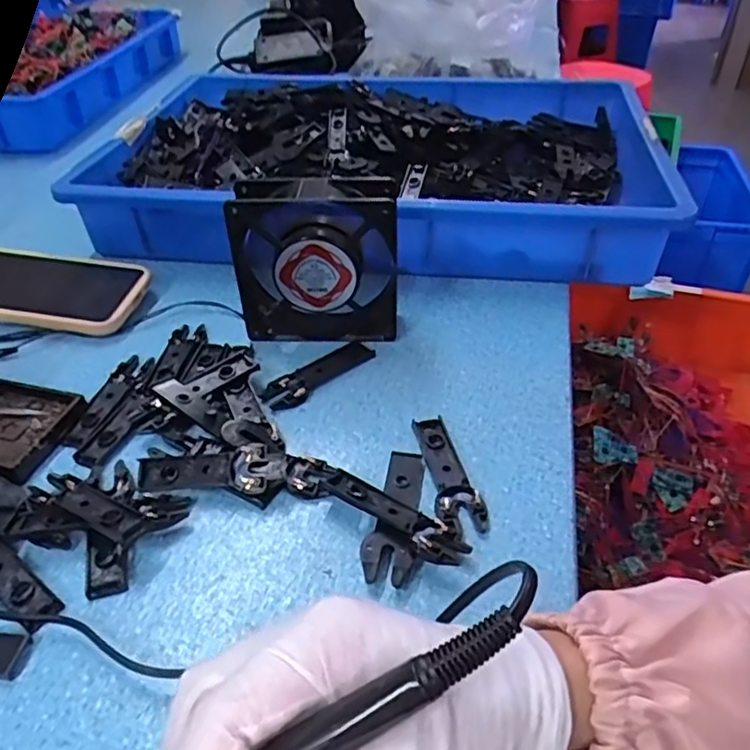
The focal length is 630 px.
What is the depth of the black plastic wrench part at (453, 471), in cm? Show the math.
Endpoints: (428, 419), (460, 539)
True size ≈ 7.7 cm
Apparent size = √((460 - 428)² + (539 - 419)²) = 124 px
Distance = focal length × true size / apparent size = 630 × 7.7 / 124 = 39.1 cm
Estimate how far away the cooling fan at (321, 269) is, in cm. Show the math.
Endpoints: (231, 256), (396, 256)
True size ≈ 12.6 cm
Apparent size = 396 - 231 = 165 px
Distance = focal length × true size / apparent size = 630 × 12.6 / 165 = 48.1 cm
